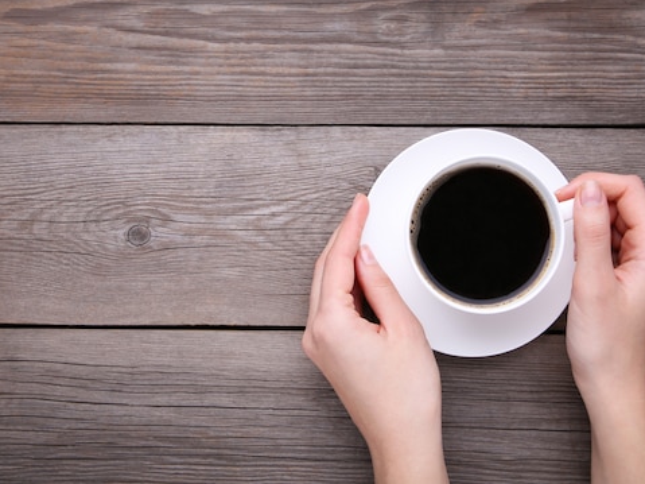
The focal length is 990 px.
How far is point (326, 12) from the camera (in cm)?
67.0
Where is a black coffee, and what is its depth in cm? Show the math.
Position in the image: (481, 233)
Edge pixels: (416, 206), (544, 259)
Apparent size = √((544 - 416)² + (259 - 206)²) = 139 px
Physical size ≈ 8.4 cm
Depth = focal length · physical size / apparent size = 990 · 8.4 / 139 = 59.8 cm
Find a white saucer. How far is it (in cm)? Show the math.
Position in the image: (405, 271)
Edge pixels: (419, 142), (511, 349)
Apparent size = √((511 - 419)² + (349 - 142)²) = 227 px
Physical size ≈ 14.0 cm
Depth = focal length · physical size / apparent size = 990 · 14.0 / 227 = 61.1 cm
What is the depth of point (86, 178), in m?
0.677
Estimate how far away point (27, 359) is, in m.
0.678
